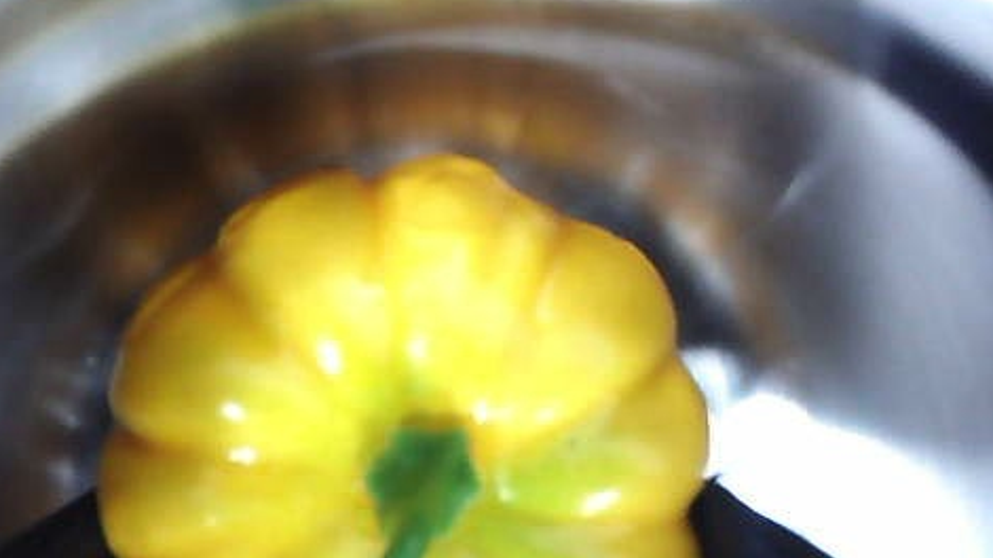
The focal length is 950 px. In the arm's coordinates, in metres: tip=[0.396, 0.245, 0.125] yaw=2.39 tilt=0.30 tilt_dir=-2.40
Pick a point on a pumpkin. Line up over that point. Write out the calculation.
Pumpkin: at (406, 470)
Spot straight below the gripper: (408, 515)
Gap right in the image ≈ -0.002 m
Gap up in the image ≈ 0.012 m
Image right, in the arm's axes = (cos(yaw), sin(yaw)) = (cos(2.39), sin(2.39)) = (-0.731, 0.683)
Image up, in the arm's axes = (-sin(yaw), cos(yaw)) = (-0.683, -0.731)
Move = gap right * image right + gap up * image up = -0.002 * (-0.731, 0.683) + 0.012 * (-0.683, -0.731) = (-0.007, -0.010) m
New position = tip + move = (0.396, 0.245) + (-0.007, -0.010) = (0.389, 0.235) m
Distance to move = sqrt((-0.007)^2 + (-0.010)^2) = 0.012 m
Lined up before the move (within 0.02 m)? 0.012 < 0.02, so yes
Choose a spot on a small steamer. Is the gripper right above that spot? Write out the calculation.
Small steamer: at (810, 60)
Spot straight below the gripper: (408, 515)
Gap right in the image ≈ 0.049 m
Gap up in the image ≈ 0.060 m
Image right, in the arm's axes = (cos(yaw), sin(yaw)) = (cos(2.39), sin(2.39)) = (-0.731, 0.683)
Image up, in the arm's axes = (-sin(yaw), cos(yaw)) = (-0.683, -0.731)
Move = gap right * image right + gap up * image up = 0.049 * (-0.731, 0.683) + 0.060 * (-0.683, -0.731) = (-0.077, -0.010) m
New position = tip + move = (0.396, 0.245) + (-0.077, -0.010) = (0.319, 0.235) m
Distance to move = sqrt((-0.077)^2 + (-0.010)^2) = 0.078 m
Lined up (within 0.02 m)? 0.078 >= 0.02, so no
